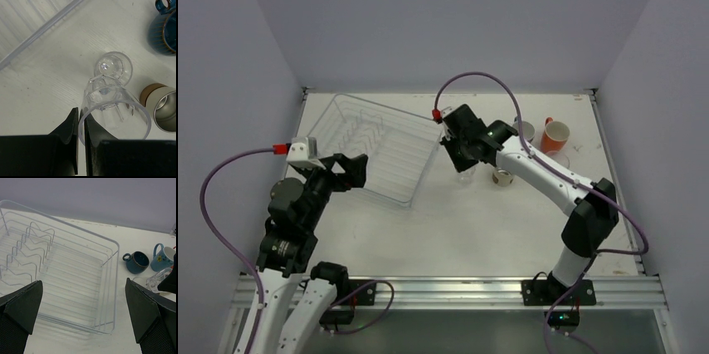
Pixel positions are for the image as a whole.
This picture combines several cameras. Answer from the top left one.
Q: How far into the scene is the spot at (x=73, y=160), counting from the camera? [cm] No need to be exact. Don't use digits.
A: Six centimetres
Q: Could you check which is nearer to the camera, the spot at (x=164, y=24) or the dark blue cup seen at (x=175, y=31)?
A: The spot at (x=164, y=24)
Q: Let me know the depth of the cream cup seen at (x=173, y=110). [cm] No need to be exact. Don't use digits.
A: Thirty centimetres
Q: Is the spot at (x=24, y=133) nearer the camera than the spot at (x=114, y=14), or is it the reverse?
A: The spot at (x=114, y=14)
